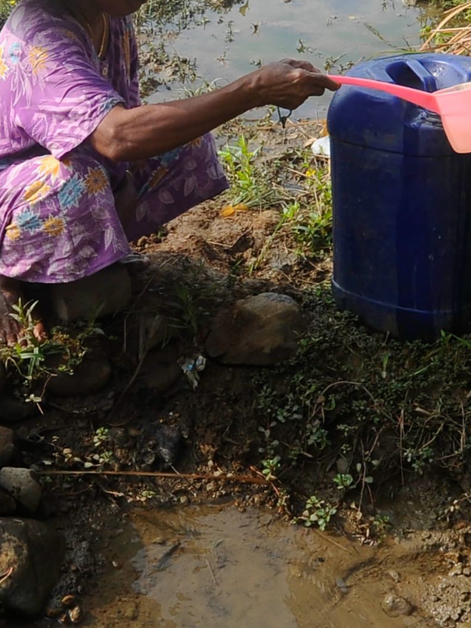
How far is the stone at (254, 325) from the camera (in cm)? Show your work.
Edge pixels: (208, 331), (303, 331)
Real size ≈ 28.7 cm
Apparent size = 303 - 208 = 95 px
Focal length ≈ 1110 px
Distance from the camera = focal length * real size / apparent size = 1110 * 28.7 / 95 = 335.3 cm
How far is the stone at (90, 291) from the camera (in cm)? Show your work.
Edge pixels: (52, 311), (131, 283)
Real size ≈ 24.6 cm
Apparent size = sqrt((131 - 52)^2 + (311 - 283)^2) = 84 px
Distance from the camera = focal length * real size / apparent size = 1110 * 24.6 / 84 = 325.1 cm
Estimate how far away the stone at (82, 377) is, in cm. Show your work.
Edge pixels: (48, 392), (108, 360)
Real size ≈ 20.0 cm
Apparent size = sqrt((108 - 48)^2 + (392 - 360)^2) = 68 px
Distance from the camera = focal length * real size / apparent size = 1110 * 20.0 / 68 = 326.5 cm
